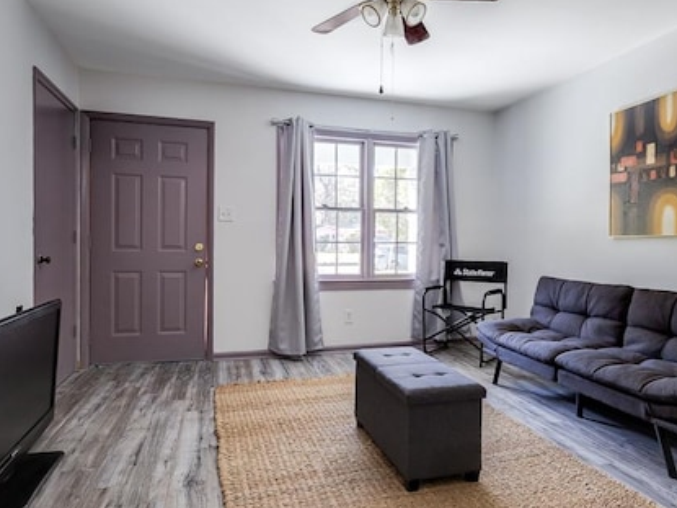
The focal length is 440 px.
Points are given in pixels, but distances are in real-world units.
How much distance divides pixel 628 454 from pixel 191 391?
2.79 metres

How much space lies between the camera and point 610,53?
3.32 meters

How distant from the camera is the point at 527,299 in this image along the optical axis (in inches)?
176

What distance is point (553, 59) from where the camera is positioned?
11.3 feet

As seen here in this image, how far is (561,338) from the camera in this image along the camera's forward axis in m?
3.20

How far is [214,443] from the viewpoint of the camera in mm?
2472

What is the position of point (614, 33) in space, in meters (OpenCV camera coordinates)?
(1.93, -1.54, 3.00)

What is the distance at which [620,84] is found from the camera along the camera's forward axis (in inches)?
133

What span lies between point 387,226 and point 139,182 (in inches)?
96.0

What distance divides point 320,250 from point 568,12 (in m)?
2.85

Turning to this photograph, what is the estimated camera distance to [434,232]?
184 inches

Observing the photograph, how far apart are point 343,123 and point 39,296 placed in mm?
2979

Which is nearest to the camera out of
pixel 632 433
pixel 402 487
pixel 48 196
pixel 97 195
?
pixel 402 487

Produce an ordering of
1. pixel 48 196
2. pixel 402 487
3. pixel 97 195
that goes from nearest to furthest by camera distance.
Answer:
pixel 402 487, pixel 48 196, pixel 97 195

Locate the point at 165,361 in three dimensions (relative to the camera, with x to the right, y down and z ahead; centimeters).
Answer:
(-155, 96, 405)

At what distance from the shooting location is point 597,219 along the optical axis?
3618mm

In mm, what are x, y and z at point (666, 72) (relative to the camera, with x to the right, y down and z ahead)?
(2299, -1272, 3003)

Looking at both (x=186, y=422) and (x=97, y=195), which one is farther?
(x=97, y=195)

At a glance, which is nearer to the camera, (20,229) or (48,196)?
(20,229)

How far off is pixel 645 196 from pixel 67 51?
14.8 feet

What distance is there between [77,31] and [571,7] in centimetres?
331

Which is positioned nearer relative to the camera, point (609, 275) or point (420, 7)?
point (420, 7)

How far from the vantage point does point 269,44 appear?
3242 millimetres
